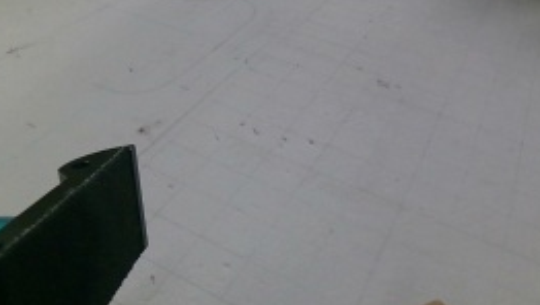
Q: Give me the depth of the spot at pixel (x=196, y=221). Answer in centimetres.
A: about 19.8 cm
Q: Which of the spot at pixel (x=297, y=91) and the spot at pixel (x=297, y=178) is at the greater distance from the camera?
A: the spot at pixel (x=297, y=91)
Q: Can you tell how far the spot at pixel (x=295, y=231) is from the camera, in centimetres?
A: about 19.5 cm
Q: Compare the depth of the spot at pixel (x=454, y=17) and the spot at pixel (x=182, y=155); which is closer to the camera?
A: the spot at pixel (x=182, y=155)
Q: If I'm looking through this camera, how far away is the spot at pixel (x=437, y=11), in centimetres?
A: about 35.5 cm
